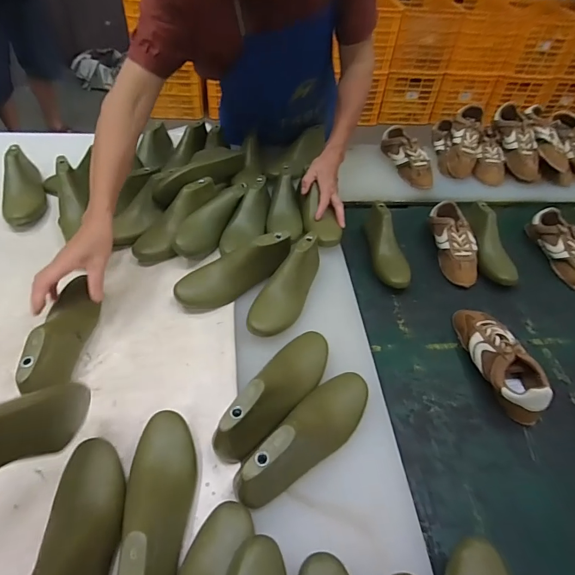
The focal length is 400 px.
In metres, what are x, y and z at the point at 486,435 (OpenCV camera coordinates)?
(0.314, 0.233, 0.627)

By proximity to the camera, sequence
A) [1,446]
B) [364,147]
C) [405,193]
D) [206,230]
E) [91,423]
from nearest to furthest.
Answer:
[1,446], [91,423], [206,230], [405,193], [364,147]

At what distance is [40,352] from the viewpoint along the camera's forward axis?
21.20 inches

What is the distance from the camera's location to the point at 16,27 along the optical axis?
79.22 inches

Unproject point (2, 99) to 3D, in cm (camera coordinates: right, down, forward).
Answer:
(-156.0, -103.0, 217.2)

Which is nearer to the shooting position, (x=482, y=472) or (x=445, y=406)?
(x=482, y=472)

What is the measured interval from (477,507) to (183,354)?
48.4cm

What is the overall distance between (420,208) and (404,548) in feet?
2.595

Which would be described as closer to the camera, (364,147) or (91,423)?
(91,423)

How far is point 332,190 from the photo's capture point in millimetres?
855

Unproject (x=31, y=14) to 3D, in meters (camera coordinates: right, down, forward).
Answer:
(-1.311, -1.394, 2.030)

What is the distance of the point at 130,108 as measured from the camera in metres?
0.689

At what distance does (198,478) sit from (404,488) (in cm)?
26.8

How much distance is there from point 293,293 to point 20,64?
234.9cm

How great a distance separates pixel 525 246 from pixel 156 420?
2.988ft

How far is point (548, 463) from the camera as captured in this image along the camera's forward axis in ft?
1.967

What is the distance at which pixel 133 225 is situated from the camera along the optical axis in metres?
0.808

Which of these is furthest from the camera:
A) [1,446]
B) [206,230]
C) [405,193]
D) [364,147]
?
[364,147]

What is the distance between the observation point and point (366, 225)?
0.916 m

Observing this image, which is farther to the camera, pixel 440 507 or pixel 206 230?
pixel 206 230

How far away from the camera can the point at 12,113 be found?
7.397 feet

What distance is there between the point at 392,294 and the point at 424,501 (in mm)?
385

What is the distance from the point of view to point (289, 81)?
35.11 inches
